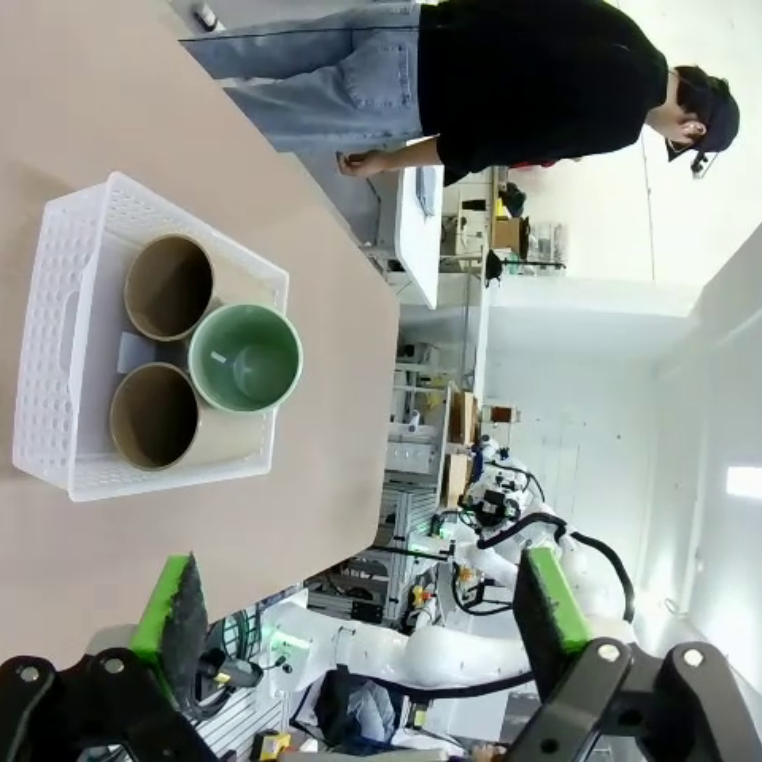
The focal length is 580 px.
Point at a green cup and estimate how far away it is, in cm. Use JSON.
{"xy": [243, 348], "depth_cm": 46.3}
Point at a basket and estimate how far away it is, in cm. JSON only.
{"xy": [81, 340], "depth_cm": 33.0}
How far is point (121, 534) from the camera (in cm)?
47.3
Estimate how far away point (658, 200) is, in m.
3.869
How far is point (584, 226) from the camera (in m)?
4.167
